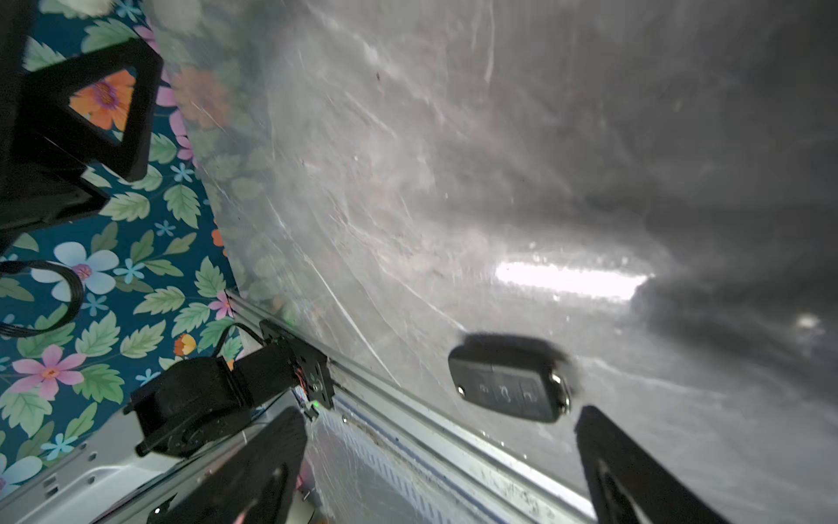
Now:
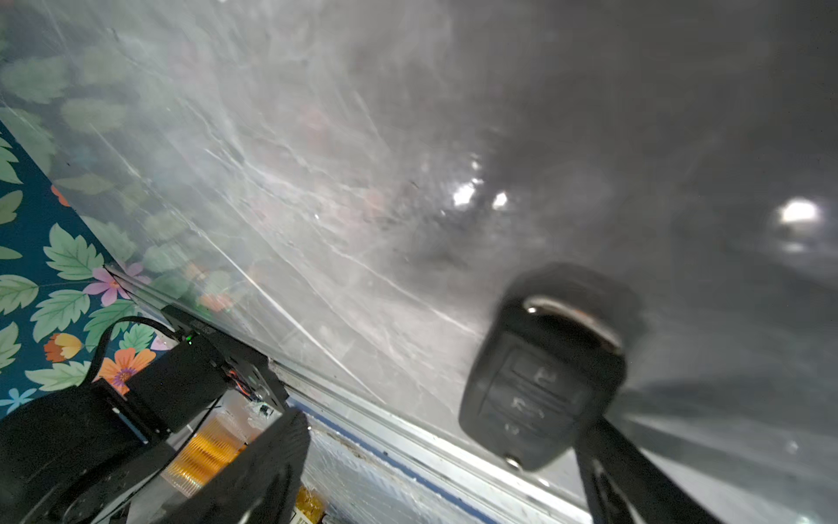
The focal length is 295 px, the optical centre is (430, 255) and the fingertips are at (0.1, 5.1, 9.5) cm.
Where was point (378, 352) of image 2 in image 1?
[400, 340]
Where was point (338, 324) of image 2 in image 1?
[379, 321]
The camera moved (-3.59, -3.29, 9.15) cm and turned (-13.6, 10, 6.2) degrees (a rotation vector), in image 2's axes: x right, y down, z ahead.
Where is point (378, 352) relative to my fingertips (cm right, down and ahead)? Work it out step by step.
In image 1: (400, 340)
Lens distortion: small
With the camera's turn undone = (400, 340) rotated by (13.6, -10, -6.2) degrees = (354, 275)
Disparity in y = 275 - 352 = -77 px
Pixels from centre = 275 - 255 = 20 px
Depth = (focal length × move down - pixels from centre × move ahead) / disparity = (295 × (-3.29) - 20 × 9.15) / (-77) = (-970.55 - 183) / (-77) = -1153.55 / (-77) = 15.0 cm
Right of the camera ≈ -2.7 cm
Down from the camera ≈ 4.6 cm
From the fingertips = (right, down, depth) - fingertips = (-2.7, 4.6, 15.0) - (0.1, 5.1, 9.5) = (-2.8, -0.5, 5.5) cm
Between the fingers? no
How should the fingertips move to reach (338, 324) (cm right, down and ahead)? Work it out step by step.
In image 1: (379, 321)
Lens distortion: small
With the camera's turn undone = (379, 321) rotated by (13.6, -10, -6.2) degrees = (330, 259)
Disparity in y = 259 - 324 = -65 px
Pixels from centre = 259 - 255 = 4 px
Depth = (focal length × move down - pixels from centre × move ahead) / disparity = (295 × (-3.29) - 4 × 9.15) / (-65) = (-970.55 - 36.6) / (-65) = -1007.15 / (-65) = 15.5 cm
Right of the camera ≈ -4.9 cm
Down from the camera ≈ 3.4 cm
From the fingertips = (right, down, depth) - fingertips = (-4.9, 3.4, 15.5) - (0.1, 5.1, 9.5) = (-5.0, -1.7, 6.0) cm
Between the fingers? no
